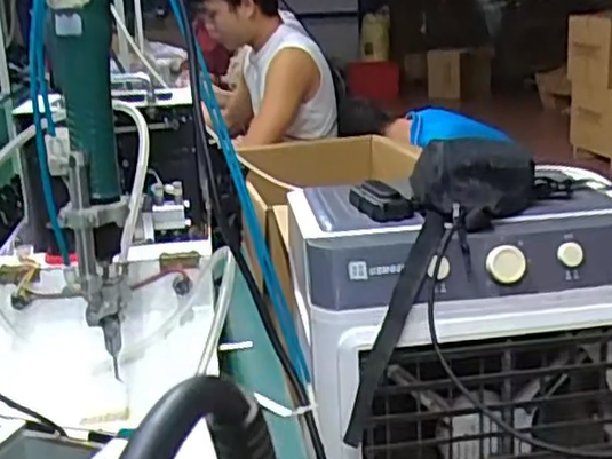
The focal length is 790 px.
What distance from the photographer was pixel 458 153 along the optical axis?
0.905 metres

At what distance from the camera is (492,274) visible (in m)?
0.824

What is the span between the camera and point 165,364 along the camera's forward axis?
2.455 feet

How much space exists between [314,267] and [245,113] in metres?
1.085

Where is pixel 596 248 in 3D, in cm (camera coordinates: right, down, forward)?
(31.1, 2.1, 83.2)

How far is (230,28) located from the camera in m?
1.643

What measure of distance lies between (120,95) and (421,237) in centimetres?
39.4

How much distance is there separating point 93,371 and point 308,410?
0.735 ft

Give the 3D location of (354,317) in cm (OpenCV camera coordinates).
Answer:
(5.0, 9.2, 82.1)

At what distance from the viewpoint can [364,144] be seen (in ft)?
5.334

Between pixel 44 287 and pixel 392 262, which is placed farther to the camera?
pixel 392 262

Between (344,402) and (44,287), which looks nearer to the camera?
(44,287)

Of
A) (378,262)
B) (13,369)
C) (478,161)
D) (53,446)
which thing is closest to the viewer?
(53,446)

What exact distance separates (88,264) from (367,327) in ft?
1.097

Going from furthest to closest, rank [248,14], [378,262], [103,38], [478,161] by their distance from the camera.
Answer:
[248,14] → [478,161] → [378,262] → [103,38]

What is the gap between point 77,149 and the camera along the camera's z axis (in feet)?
1.896

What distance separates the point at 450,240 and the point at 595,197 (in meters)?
0.231

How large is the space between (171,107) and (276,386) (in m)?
0.329

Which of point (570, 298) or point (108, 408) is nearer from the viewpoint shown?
point (108, 408)

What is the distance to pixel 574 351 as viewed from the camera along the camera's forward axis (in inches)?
34.42

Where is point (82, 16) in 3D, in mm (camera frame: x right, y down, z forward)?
(-153, -146, 543)

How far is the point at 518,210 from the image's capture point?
0.885 metres

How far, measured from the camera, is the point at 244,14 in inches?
62.49
